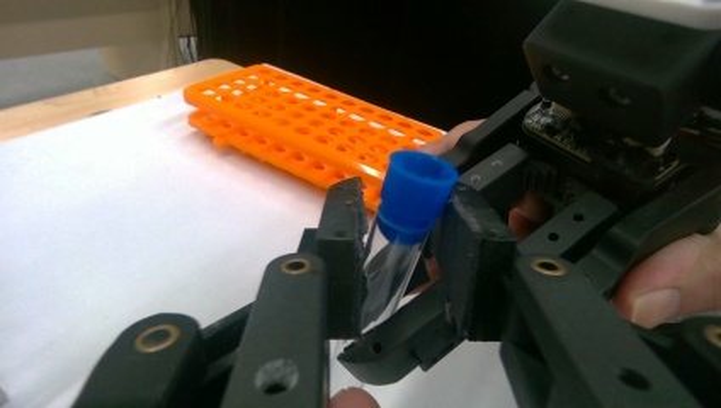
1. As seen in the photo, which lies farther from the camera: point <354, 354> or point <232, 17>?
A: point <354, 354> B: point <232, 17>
B: point <232, 17>
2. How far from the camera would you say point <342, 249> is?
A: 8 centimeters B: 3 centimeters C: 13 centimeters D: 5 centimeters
A: 8 centimeters
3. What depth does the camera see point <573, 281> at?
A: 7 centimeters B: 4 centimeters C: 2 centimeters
A: 7 centimeters
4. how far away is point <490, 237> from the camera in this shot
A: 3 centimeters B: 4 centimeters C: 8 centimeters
C: 8 centimeters
